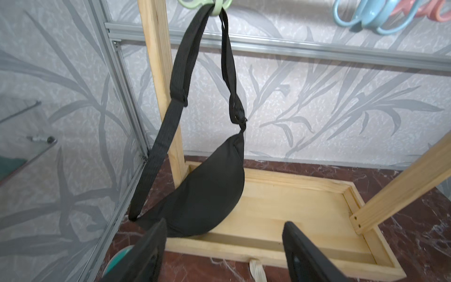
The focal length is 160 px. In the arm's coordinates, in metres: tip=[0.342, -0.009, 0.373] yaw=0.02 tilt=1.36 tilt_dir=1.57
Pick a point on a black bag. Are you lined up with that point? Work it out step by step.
Black bag: at (198, 206)
Going straight down, the gripper lands: below the image
Gap right in the image ≈ -0.043 m
Gap up in the image ≈ 0.161 m
Image right, in the arm's axes = (cos(yaw), sin(yaw)) = (cos(0.02), sin(0.02)) = (1.000, 0.020)
Image up, in the arm's axes = (-sin(yaw), cos(yaw)) = (-0.020, 1.000)
Move = gap right · image right + gap up · image up = -0.043 · (1.000, 0.020) + 0.161 · (-0.020, 1.000) = (-0.046, 0.160) m
Goal = tip + move = (0.342, -0.009) + (-0.046, 0.160) = (0.296, 0.151) m
Distance to move = √((-0.046)² + 0.160²) = 0.166 m
Lined up (within 0.02 m)? 0.166 ≥ 0.02, so no
